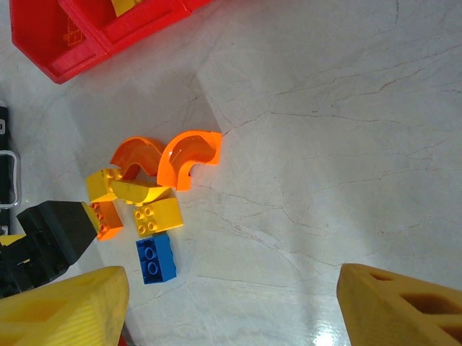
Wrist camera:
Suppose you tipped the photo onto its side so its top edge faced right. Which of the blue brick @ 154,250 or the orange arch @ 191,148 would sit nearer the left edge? the blue brick
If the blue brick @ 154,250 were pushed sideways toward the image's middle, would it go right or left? right
